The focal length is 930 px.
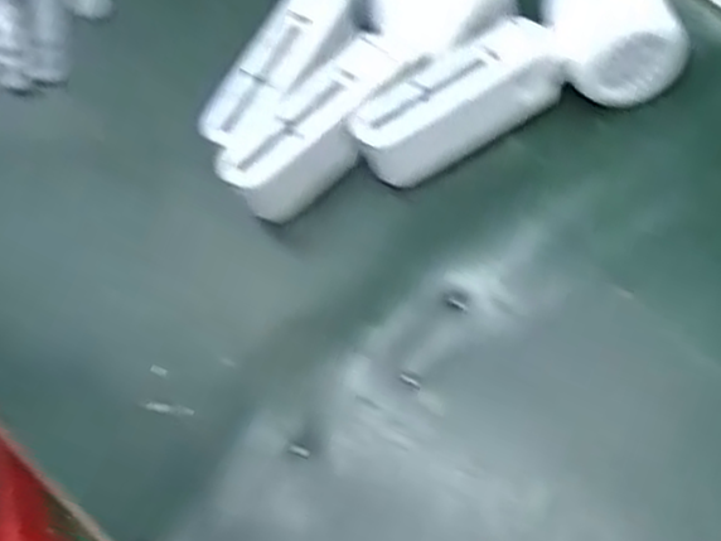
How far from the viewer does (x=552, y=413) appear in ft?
1.379

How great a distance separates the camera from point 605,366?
0.421 meters

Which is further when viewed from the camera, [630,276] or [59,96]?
[59,96]

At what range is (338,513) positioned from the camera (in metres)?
0.423

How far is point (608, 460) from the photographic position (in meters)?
0.405

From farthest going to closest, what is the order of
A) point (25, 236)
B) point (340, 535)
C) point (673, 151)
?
point (25, 236)
point (673, 151)
point (340, 535)

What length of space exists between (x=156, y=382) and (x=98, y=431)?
3.4 cm

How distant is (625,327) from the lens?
42.5 cm

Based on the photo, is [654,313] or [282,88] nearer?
[654,313]

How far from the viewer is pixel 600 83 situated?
0.466m

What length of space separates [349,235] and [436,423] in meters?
0.120

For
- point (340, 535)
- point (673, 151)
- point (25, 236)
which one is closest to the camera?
point (340, 535)

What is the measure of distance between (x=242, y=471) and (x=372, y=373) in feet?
0.240

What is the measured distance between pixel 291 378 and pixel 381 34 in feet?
0.597

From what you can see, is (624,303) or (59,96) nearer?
(624,303)

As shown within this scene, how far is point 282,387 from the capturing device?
45.6 centimetres

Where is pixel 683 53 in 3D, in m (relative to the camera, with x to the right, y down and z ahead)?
(0.164, -0.111, 0.465)

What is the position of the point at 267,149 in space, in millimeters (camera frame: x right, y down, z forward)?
(-40, -56, 474)

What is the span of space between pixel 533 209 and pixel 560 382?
3.70 inches

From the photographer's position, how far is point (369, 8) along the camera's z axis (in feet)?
1.655

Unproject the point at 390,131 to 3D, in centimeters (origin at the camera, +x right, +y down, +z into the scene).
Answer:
(1.7, -6.5, 46.5)

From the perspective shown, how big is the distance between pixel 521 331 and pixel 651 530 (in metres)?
0.114

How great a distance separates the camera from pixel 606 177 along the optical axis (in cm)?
45.8
